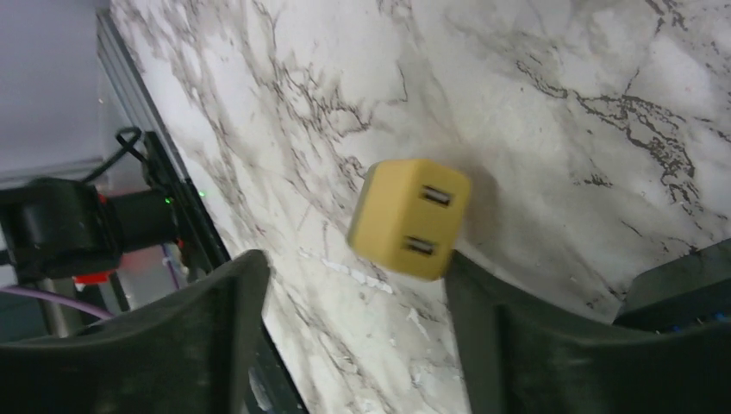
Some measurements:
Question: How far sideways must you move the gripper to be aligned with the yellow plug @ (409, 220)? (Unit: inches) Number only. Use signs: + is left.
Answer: -0.8

